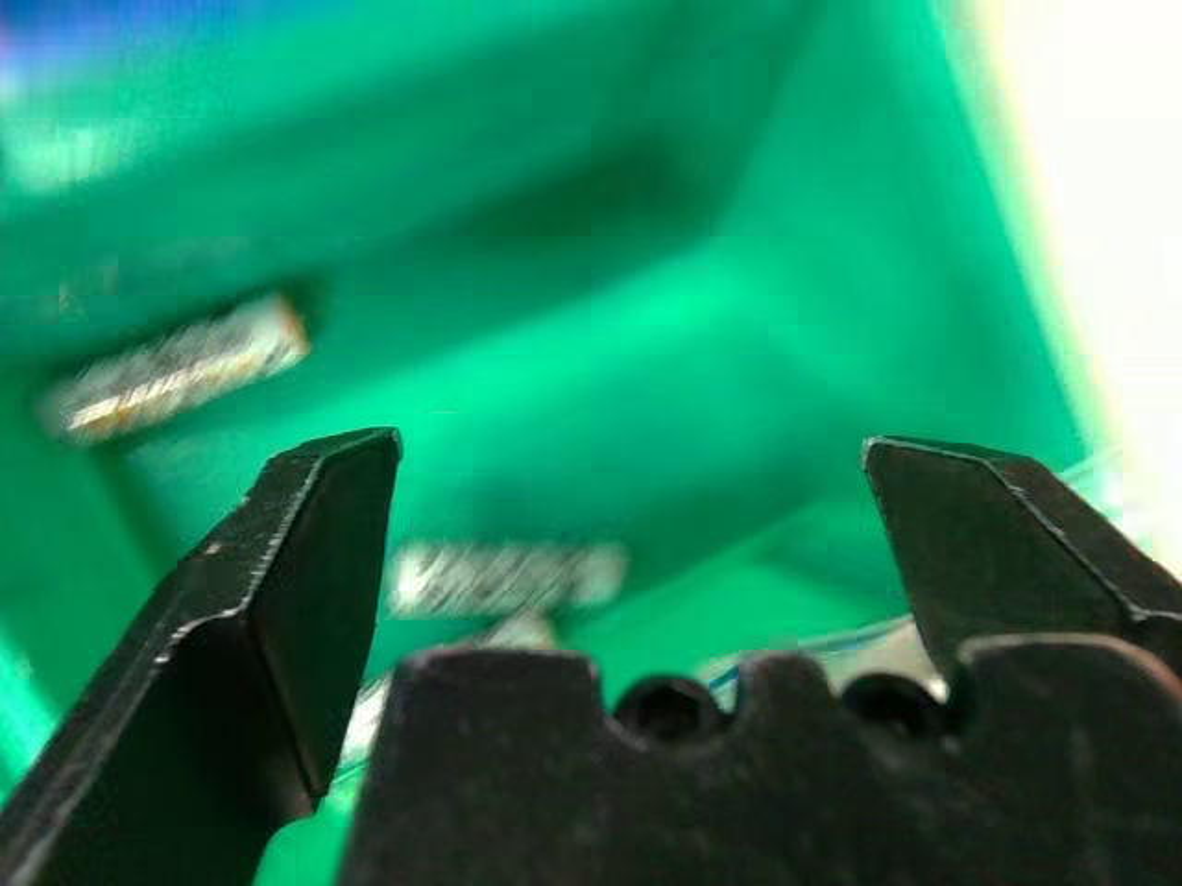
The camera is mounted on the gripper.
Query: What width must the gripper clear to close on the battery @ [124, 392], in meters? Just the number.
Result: 0.014
